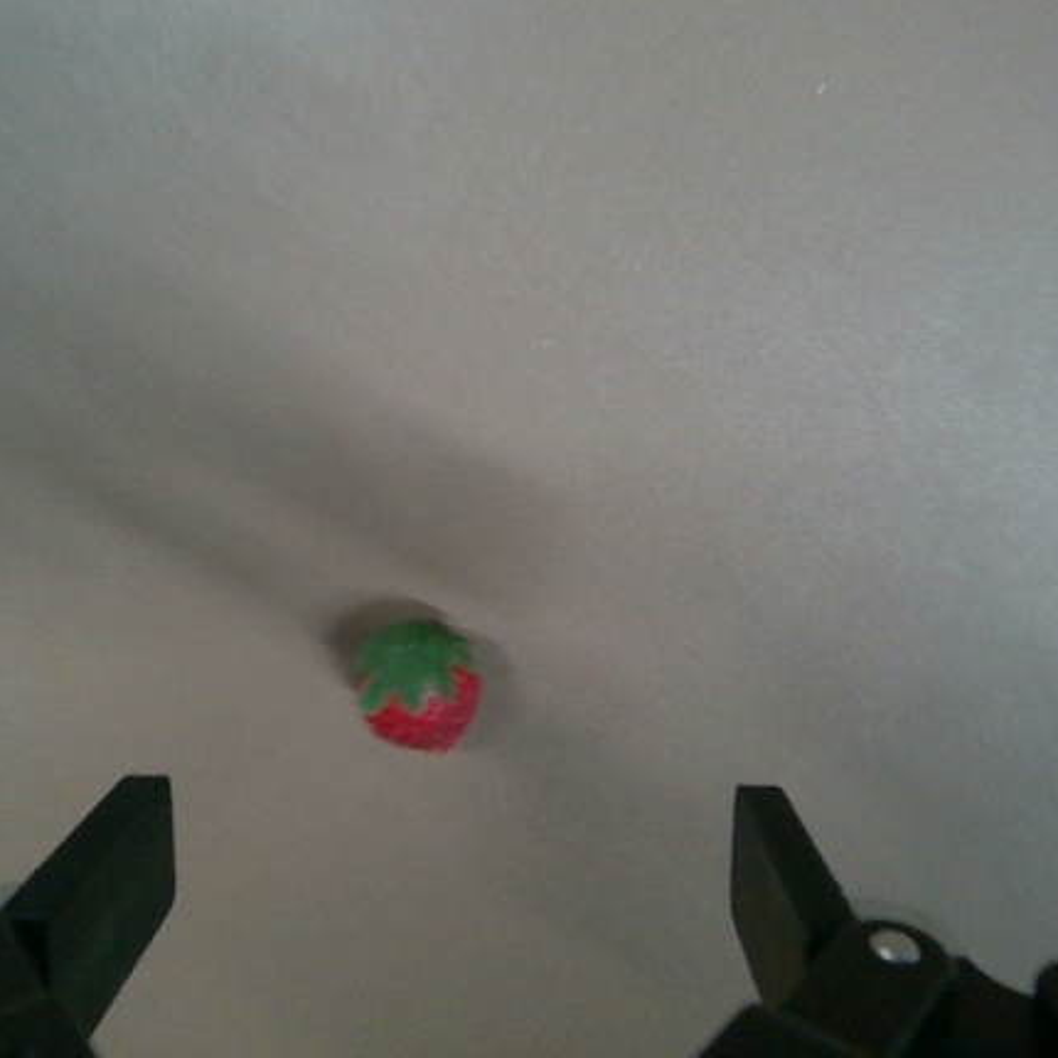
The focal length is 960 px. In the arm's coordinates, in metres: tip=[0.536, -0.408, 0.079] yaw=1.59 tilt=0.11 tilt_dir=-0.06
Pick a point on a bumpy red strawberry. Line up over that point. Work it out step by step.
Bumpy red strawberry: pixel (417, 665)
Going straight down, the gripper lands at: (475, 665)
Gap right in the image ≈ -0.014 m
Gap up in the image ≈ 0.002 m
Image right, in the arm's axes = (cos(yaw), sin(yaw)) = (cos(1.59), sin(1.59)) = (-0.019, 1.000)
Image up, in the arm's axes = (-sin(yaw), cos(yaw)) = (-1.000, -0.019)
Move = gap right × image right + gap up × image up = -0.014 × (-0.019, 1.000) + 0.002 × (-1.000, -0.019) = (-0.002, -0.014) m
New position = tip + move = (0.536, -0.408) + (-0.002, -0.014) = (0.534, -0.422) m
Length of the move = √((-0.002)² + (-0.014)²) = 0.014 m
Lined up to begin with (within 0.02 m)? 0.014 < 0.02, so yes
